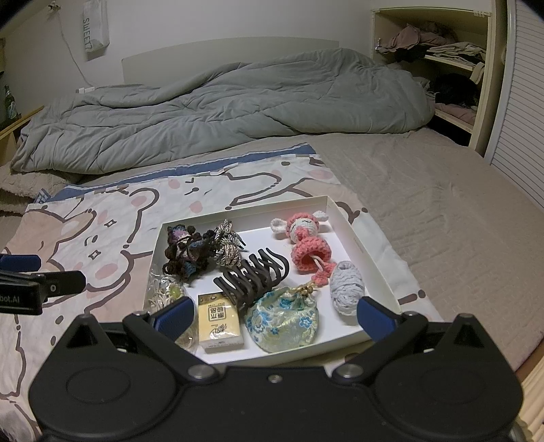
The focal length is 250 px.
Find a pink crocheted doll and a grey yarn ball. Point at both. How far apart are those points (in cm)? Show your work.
Pink crocheted doll: pixel (306, 245), depth ≈ 36.2 cm
Grey yarn ball: pixel (347, 289), depth ≈ 30.6 cm
Difference across the image ≈ 7.1 cm
Depth difference = 36.2 − 30.6 = 5.6 cm
Total distance = √(difference across the image² + depth difference²) = √(7.1² + 5.6²) = 9.0 cm
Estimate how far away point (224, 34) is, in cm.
95.3
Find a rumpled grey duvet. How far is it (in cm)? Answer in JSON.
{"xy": [220, 112], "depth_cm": 79.4}
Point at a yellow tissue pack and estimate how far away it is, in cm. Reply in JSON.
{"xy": [217, 320], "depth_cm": 29.8}
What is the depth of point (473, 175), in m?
0.626
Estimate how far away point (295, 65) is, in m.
0.957
